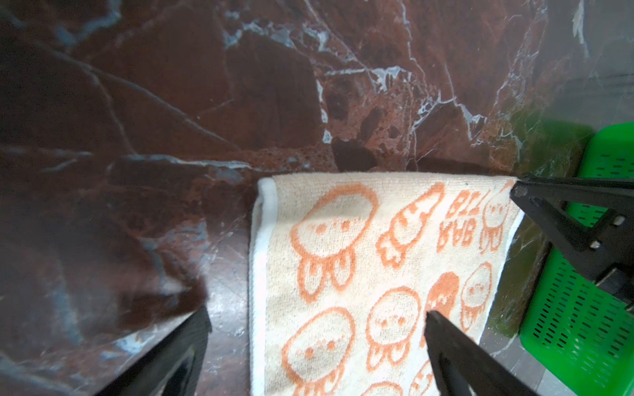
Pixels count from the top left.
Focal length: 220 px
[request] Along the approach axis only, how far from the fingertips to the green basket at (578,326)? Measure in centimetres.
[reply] 10.9 centimetres.
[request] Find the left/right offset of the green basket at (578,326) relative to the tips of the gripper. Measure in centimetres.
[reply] Right by 31.9 centimetres.
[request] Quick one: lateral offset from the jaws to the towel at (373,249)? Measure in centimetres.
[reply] Right by 3.7 centimetres.
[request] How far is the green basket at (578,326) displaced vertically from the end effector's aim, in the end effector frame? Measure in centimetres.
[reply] Down by 16.3 centimetres.
